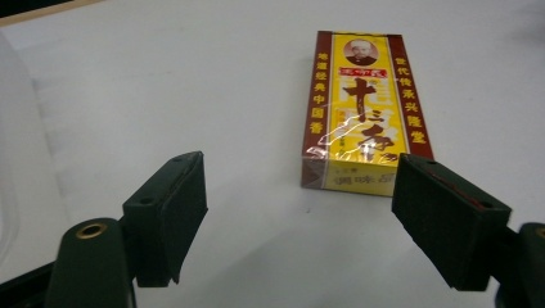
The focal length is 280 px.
**Estimate, in the real 3D scene, the distance from the surface at (490,245) to the box @ (364,112).**
87 mm.

**I'd like to know which is nearer the camera: the surface at (374,281) or the box @ (364,112).**
The surface at (374,281).

**For this image, determine the depth of the surface at (251,293).**
112 mm.

**Between the surface at (490,245) and the surface at (230,290), which is at greater depth?**
The surface at (230,290).

**nearer the camera? the surface at (381,59) or the surface at (220,213)**
The surface at (220,213).

**Measure how far the surface at (251,293) and the surface at (301,134) are from each other.**
91 mm.

**How far are the surface at (230,290) and the surface at (374,281) from each other?**
58 mm.

